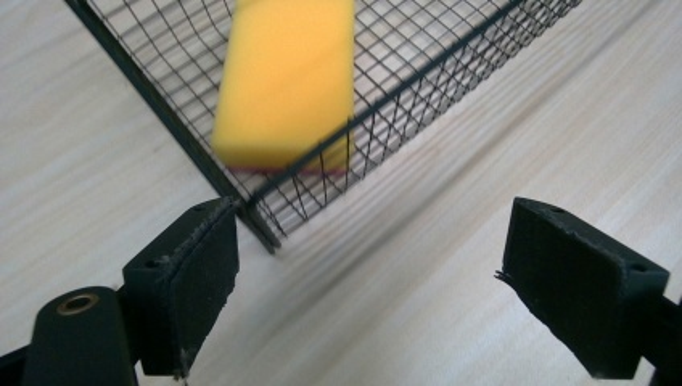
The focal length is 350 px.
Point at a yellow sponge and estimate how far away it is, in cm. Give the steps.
Location: (285, 100)
Edges: (222, 84), (351, 84)
Apparent size = 351 - 222 = 129 px
True size ≈ 6.6 cm
Distance = focal length · true size / apparent size = 350 · 6.6 / 129 = 17.9 cm
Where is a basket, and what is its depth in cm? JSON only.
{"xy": [435, 44], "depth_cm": 23.0}
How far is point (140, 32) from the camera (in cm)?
23.0
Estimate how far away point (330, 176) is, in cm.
19.7
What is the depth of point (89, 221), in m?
0.191
